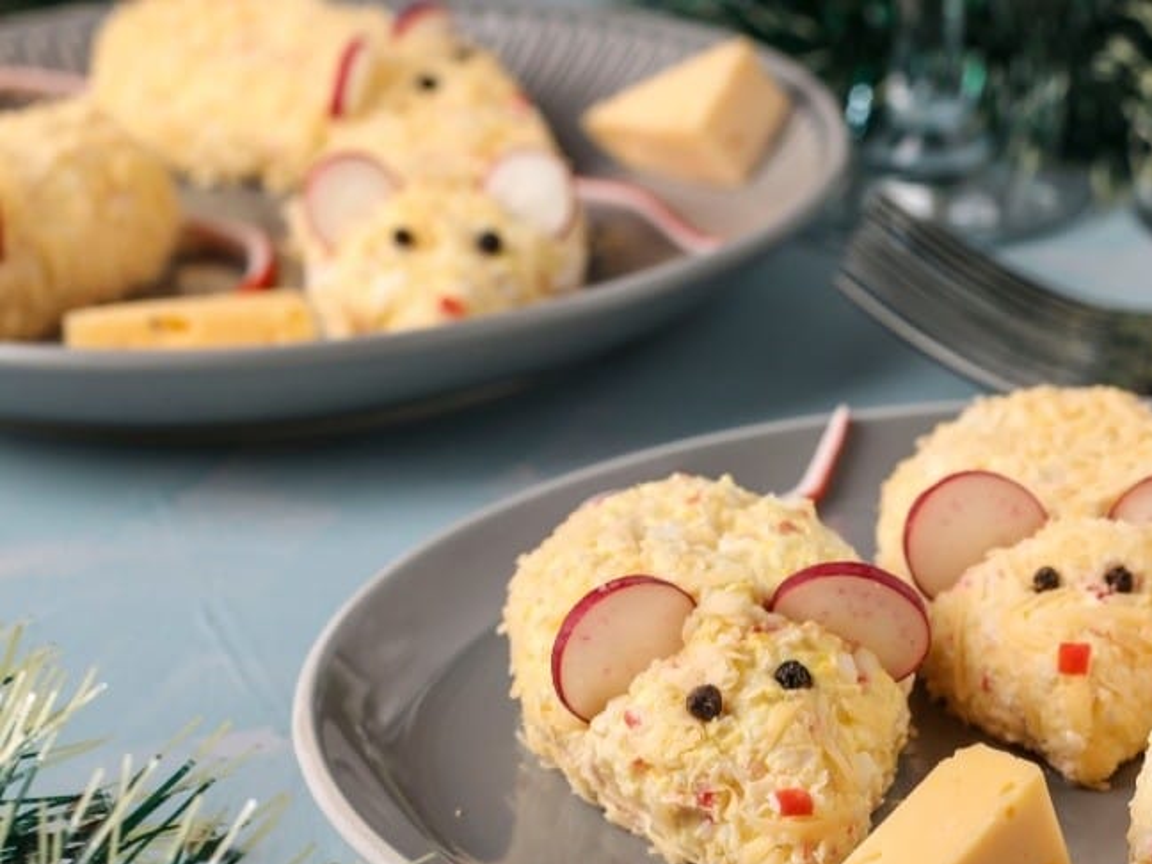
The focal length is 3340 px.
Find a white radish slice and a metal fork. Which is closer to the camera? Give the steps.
White radish slice: pixel (859, 610), depth ≈ 57.3 cm
Metal fork: pixel (1101, 338), depth ≈ 75.1 cm
Compare the depths: 57.3 < 75.1
Closer to the camera: white radish slice
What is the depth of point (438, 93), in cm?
85.1
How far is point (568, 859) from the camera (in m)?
0.557
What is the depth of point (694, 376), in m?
0.786
